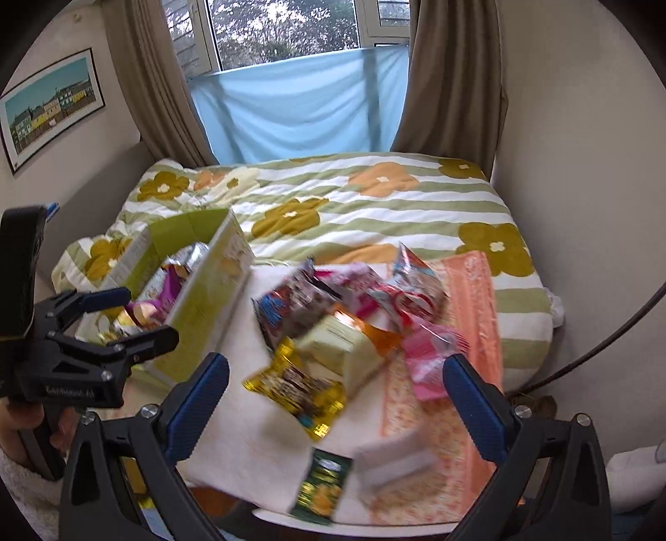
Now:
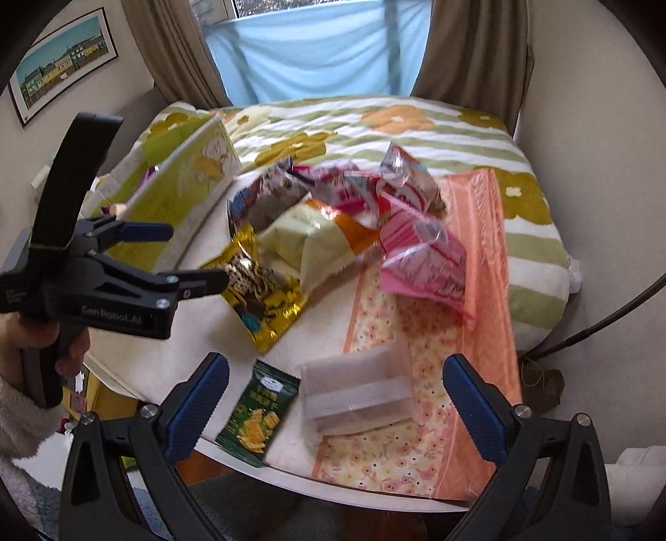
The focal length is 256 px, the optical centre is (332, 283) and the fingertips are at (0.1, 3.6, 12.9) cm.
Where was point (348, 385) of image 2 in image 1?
[392, 460]
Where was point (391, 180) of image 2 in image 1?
[408, 293]
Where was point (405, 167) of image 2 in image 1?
[417, 275]
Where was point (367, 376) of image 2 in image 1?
[405, 451]
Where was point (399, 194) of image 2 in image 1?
[414, 305]
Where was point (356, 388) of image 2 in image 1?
[398, 461]
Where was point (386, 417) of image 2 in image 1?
[420, 474]
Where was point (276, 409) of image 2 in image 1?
[337, 483]
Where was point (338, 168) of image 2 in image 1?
[356, 273]
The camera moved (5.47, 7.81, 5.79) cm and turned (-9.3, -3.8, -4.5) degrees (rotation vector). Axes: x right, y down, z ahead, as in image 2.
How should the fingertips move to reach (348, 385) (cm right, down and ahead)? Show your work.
In image 1: (392, 460)
Lens distortion: too large to triangulate
Depth ≈ 18.8 cm
Right of the camera ≈ 1.2 cm
Down from the camera ≈ 8.0 cm
Offset = (right, down, depth) − fingertips = (1.2, 8.0, 18.8) − (0.1, 3.6, 12.9) = (1.1, 4.4, 5.9) cm
Between the fingers? no
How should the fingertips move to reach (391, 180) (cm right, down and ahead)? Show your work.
In image 1: (408, 293)
Lens distortion: too large to triangulate
Depth ≈ 24.5 cm
Right of the camera ≈ 6.1 cm
Down from the camera ≈ -10.7 cm
Offset = (right, down, depth) − fingertips = (6.1, -10.7, 24.5) − (0.1, 3.6, 12.9) = (6.0, -14.3, 11.6) cm
Between the fingers? no
